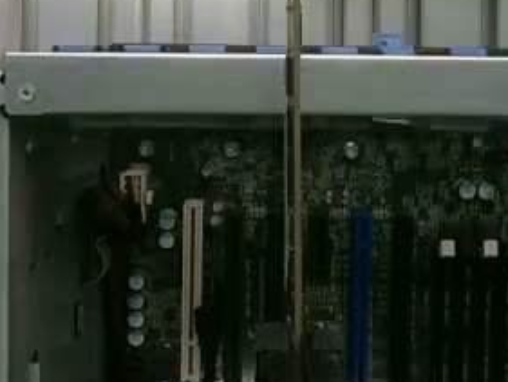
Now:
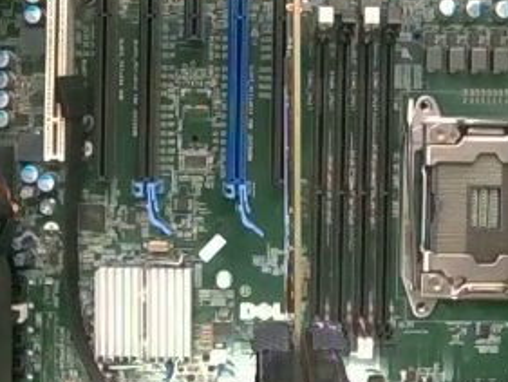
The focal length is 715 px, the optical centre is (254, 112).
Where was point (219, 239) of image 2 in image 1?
out of view
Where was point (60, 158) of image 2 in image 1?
[195, 379]
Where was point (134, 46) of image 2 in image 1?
[260, 265]
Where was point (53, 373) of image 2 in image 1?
out of view
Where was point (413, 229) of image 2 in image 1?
out of view
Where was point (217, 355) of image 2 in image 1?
out of view
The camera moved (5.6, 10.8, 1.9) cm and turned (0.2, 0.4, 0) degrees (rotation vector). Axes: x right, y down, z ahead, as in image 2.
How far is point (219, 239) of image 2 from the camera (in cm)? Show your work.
Same point in image 1: out of view, so can't triangulate
Depth ~ 33.1 cm
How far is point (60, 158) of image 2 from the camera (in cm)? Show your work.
Same point in image 1: (195, 379)
Lens distortion: small
Without the rotation = (195, 379) rotated by (-0.2, -0.4, 0) degrees = (190, 382)
Disparity in y = 382 - 158 = 224 px
Pixels from centre = 382 - 112 = 270 px
Depth = (focal length * move down - pixels from centre * move ahead) / disparity = (715 * 10.8 - 270 * 1.9) / 224 = (7722 - 513) / 224 = 7209 / 224 = 32.2 cm
